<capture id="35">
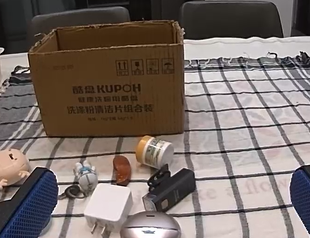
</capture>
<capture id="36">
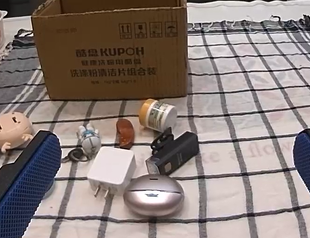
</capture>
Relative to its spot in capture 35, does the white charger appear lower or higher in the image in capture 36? Higher.
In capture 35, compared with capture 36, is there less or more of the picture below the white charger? Less.
